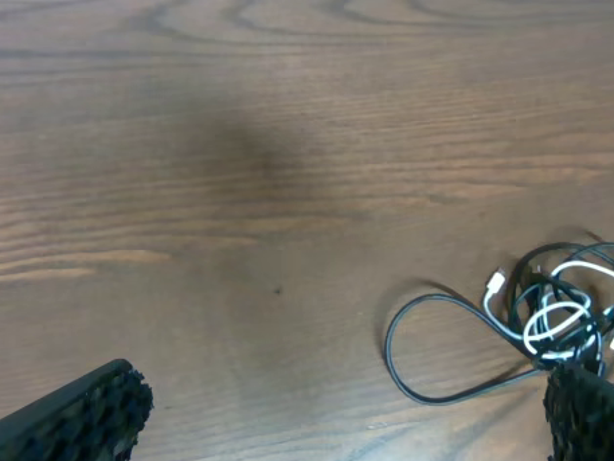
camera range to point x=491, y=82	457mm
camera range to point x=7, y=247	382mm
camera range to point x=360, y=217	403mm
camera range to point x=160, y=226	393mm
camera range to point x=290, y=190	408mm
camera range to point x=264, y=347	364mm
